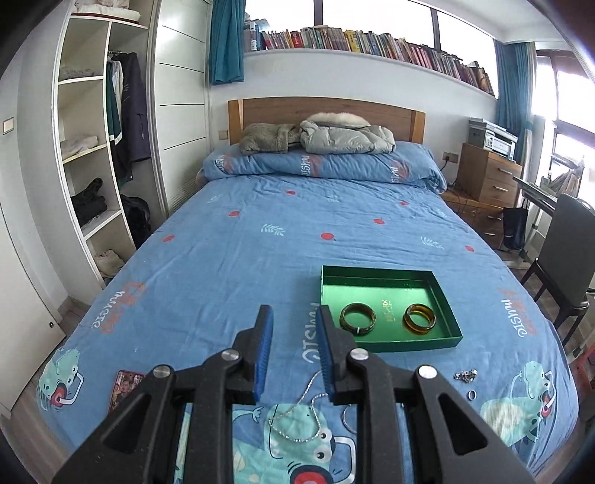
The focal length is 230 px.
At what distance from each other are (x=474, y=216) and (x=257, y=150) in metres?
1.707

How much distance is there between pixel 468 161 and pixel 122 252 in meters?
2.687

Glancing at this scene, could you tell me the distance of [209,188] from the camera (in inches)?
46.10

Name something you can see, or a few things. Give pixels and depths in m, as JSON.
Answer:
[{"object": "green tray", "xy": [387, 274], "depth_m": 0.538}]

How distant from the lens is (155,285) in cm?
52.5

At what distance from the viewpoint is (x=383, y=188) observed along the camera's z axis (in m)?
1.185

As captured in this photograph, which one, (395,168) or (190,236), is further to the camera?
(395,168)

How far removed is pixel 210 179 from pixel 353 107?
1.163m

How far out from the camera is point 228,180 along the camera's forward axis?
4.109ft

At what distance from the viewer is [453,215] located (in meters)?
0.960

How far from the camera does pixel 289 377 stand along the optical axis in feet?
1.121

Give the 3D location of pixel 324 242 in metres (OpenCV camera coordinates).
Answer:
(0.090, -0.024, 0.693)

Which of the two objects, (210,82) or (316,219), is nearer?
(316,219)

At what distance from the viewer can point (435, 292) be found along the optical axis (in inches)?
19.08

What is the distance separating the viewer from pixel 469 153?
4.578ft

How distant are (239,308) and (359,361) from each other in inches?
16.90

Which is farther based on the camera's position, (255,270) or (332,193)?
(332,193)

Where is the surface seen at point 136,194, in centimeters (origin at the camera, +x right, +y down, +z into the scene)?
(-107.8, -38.1, 125.0)
